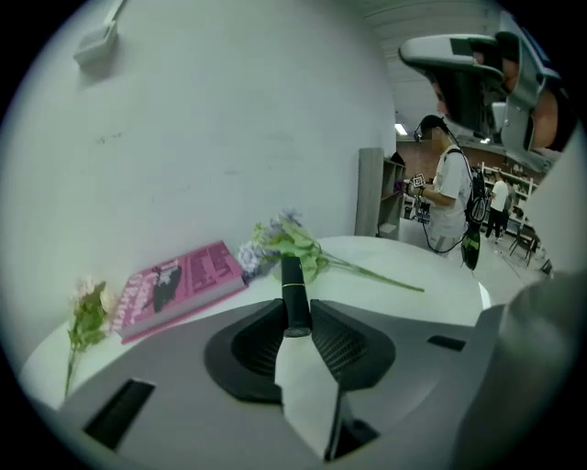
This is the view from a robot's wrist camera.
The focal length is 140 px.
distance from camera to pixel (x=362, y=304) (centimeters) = 17
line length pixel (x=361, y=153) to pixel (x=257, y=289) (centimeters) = 79
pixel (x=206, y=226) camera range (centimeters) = 30
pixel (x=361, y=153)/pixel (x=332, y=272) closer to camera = pixel (x=332, y=272)
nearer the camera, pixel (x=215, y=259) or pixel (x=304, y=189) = pixel (x=215, y=259)
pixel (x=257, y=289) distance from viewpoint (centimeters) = 21
